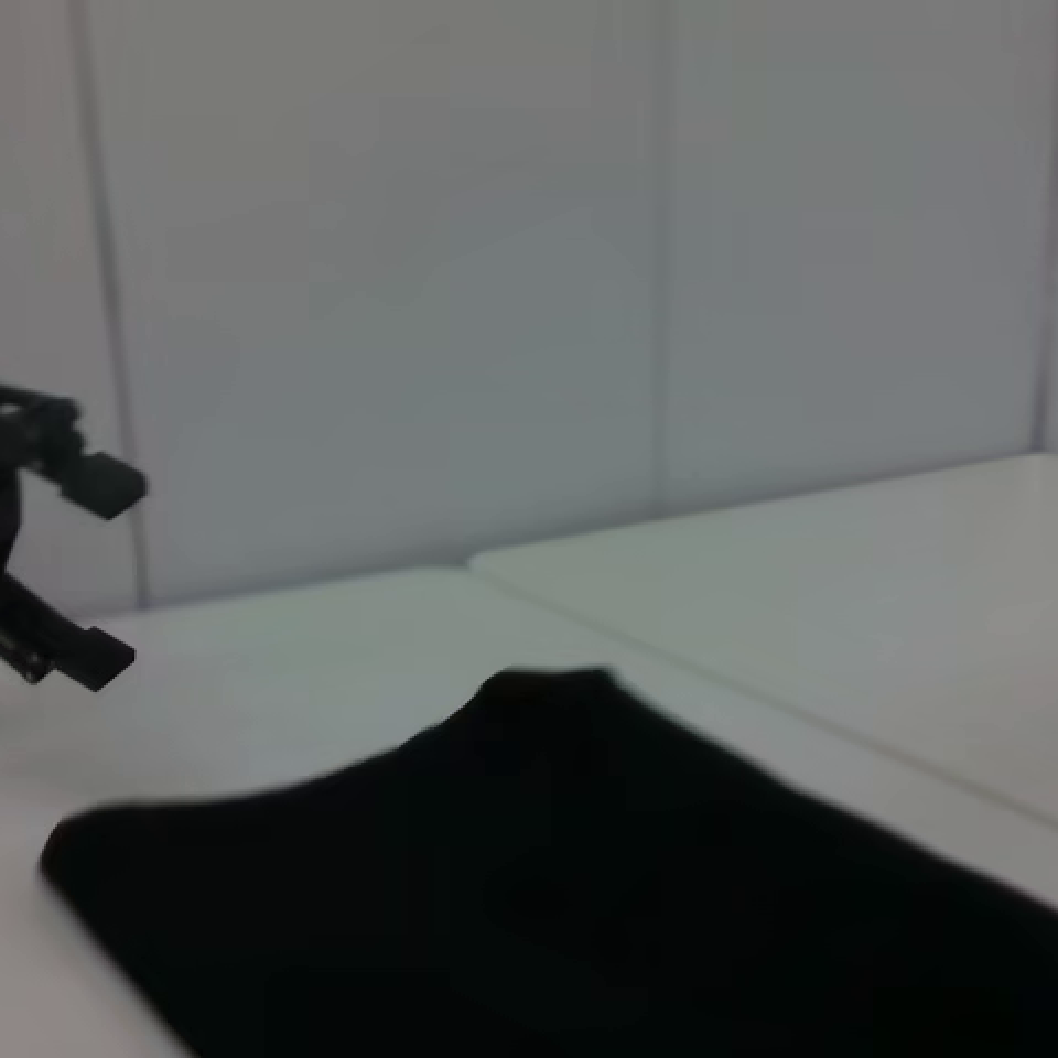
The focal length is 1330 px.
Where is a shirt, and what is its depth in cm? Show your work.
Pixel: (627, 882)
Edge pixels: (42, 862), (953, 862)
Span in the image = 953 - 42 = 911 px
True span ≈ 31.7 cm
Distance = focal length * true span / span in the image = 1330 * 31.7 / 911 = 46.3 cm
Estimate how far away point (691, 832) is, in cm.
49.3
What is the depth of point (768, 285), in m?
0.977
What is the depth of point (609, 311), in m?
0.915
